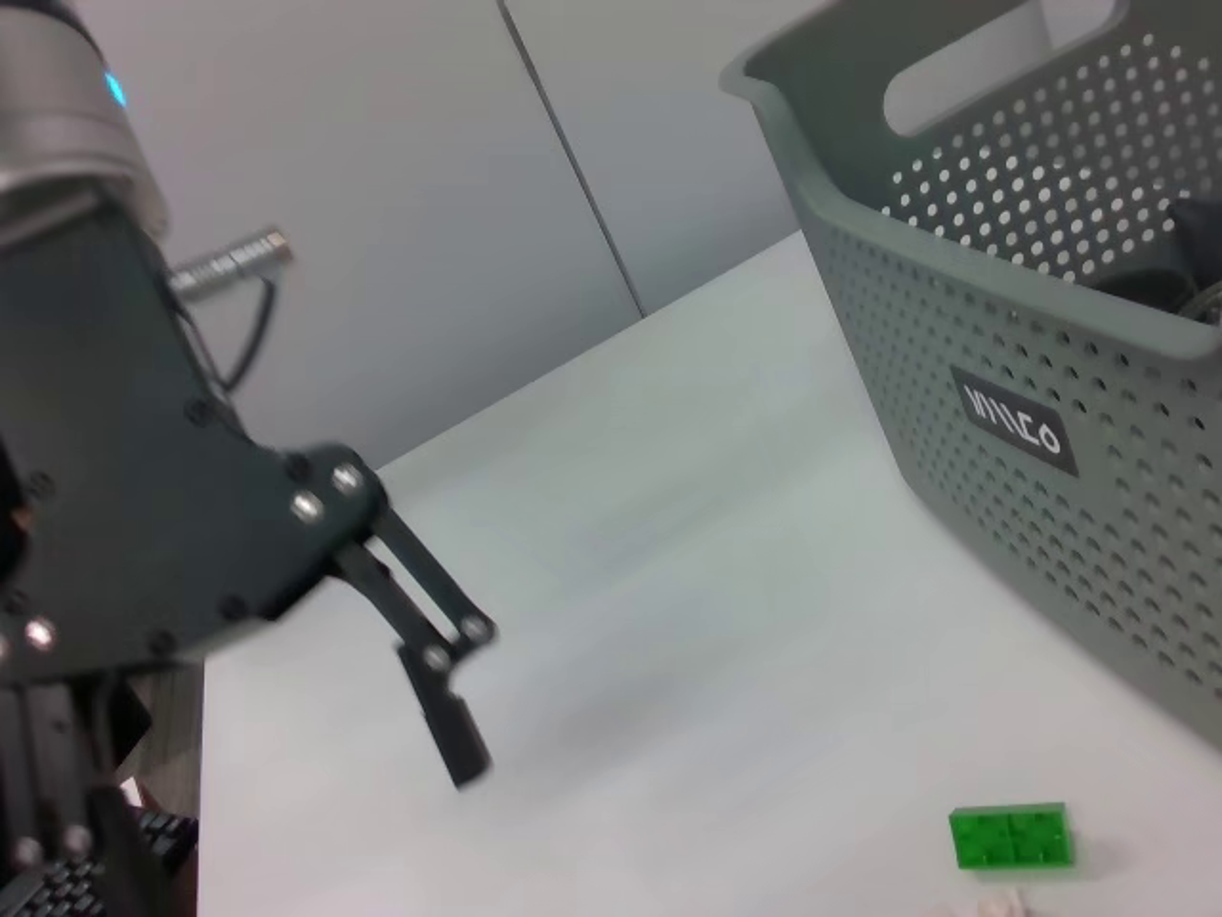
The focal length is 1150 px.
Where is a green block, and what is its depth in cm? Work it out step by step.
Position in the image: (999, 835)
Edges: (954, 840), (1070, 835)
Span in pixels = √((1070 − 954)² + (840 − 835)²) = 116 px
Actual span ≈ 3.2 cm
Depth = focal length × actual span / span in pixels = 1150 × 3.2 / 116 = 31.7 cm
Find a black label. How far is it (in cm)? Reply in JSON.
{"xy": [1033, 428], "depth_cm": 32.7}
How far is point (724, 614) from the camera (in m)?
0.489
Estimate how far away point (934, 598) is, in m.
0.442
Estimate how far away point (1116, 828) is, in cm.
33.3
